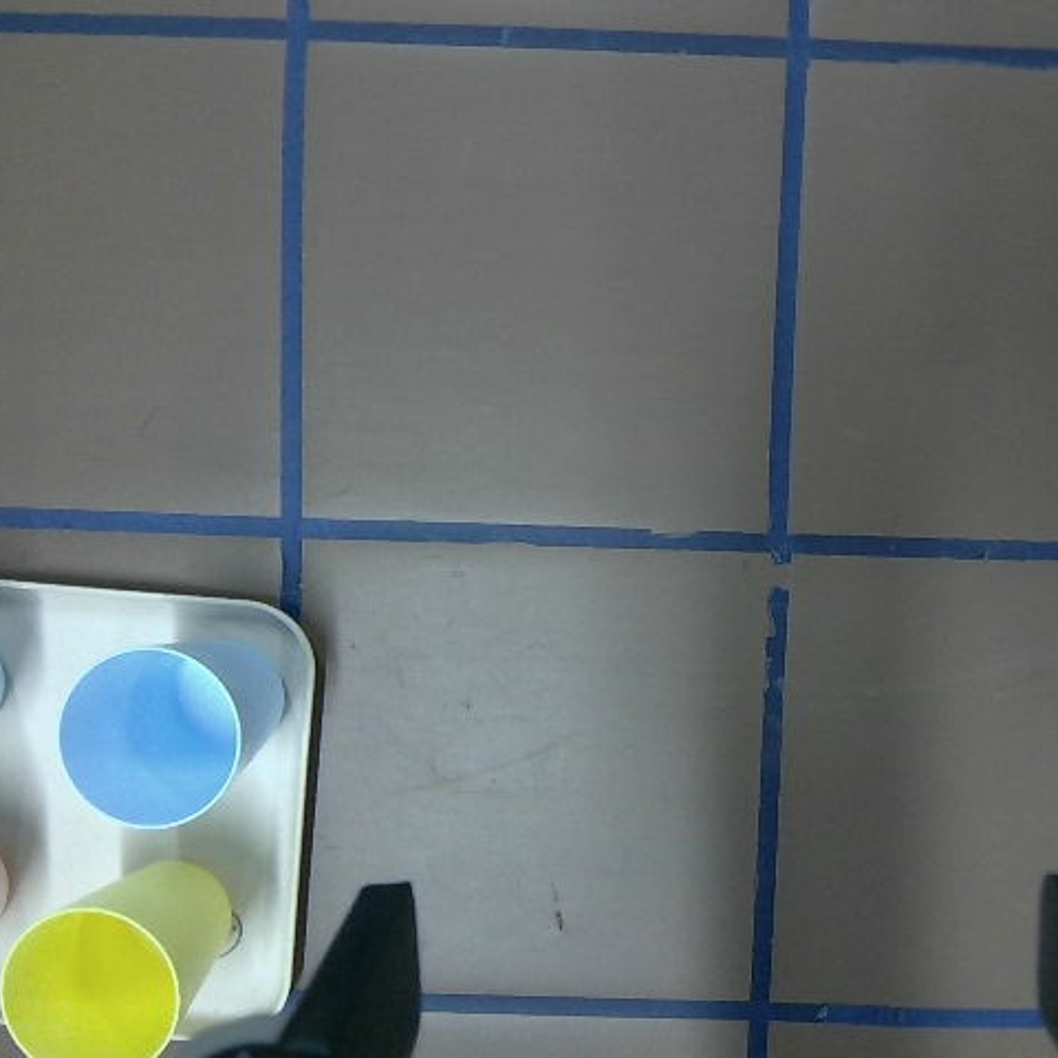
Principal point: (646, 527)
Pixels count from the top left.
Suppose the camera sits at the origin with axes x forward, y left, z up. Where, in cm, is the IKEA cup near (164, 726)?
[45.3, 21.5, -8.9]

